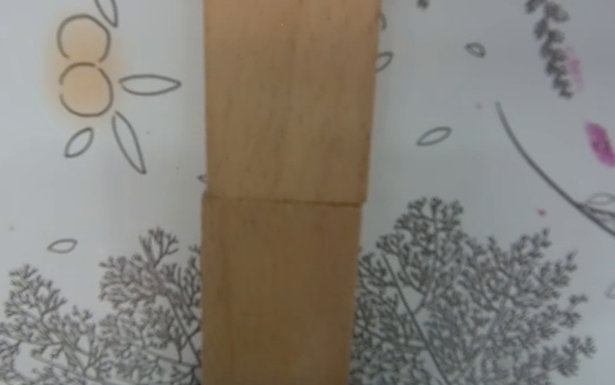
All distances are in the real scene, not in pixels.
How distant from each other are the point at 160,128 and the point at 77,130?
1.5 centimetres

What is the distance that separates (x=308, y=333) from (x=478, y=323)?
36mm

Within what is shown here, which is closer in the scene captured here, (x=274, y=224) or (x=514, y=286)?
(x=274, y=224)

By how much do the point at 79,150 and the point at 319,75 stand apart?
0.047 meters

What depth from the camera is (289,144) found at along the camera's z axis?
0.231ft

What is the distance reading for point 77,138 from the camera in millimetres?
82

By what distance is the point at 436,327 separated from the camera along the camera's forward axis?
0.317ft

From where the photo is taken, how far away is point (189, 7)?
2.98 inches

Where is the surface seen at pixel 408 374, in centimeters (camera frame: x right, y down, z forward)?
(1.9, 3.3, 10.0)

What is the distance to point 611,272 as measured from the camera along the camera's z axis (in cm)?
9.4

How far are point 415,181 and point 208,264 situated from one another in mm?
39

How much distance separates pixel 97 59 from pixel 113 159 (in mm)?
17

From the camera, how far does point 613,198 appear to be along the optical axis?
0.090 meters

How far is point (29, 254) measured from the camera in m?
0.088

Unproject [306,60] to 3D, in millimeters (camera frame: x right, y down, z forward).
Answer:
(0, -18, 66)

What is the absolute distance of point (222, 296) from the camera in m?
0.078

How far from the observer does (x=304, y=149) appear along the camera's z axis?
71mm

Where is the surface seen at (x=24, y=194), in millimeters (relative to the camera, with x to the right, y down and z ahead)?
(-53, 0, 85)
